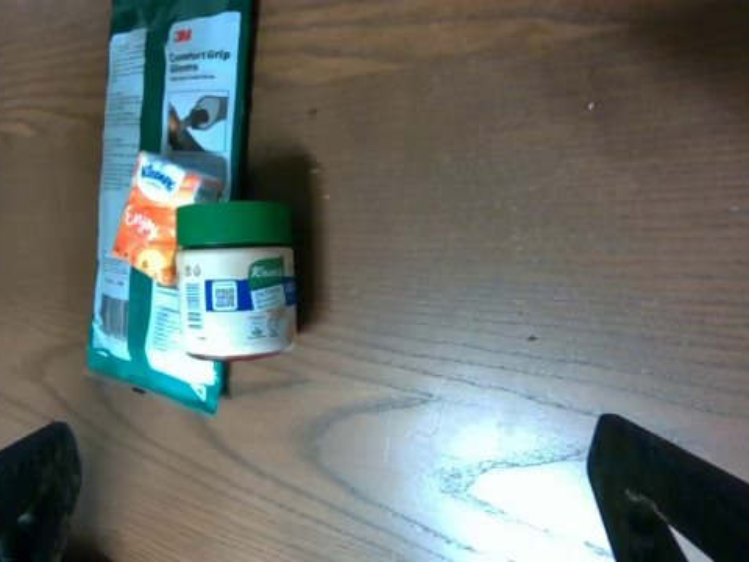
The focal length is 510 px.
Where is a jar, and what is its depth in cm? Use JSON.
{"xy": [233, 234], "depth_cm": 26.3}
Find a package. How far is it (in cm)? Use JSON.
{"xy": [181, 39], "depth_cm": 33.4}
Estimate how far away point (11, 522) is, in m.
0.08
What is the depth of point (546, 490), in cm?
24.7
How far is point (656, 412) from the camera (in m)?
0.22
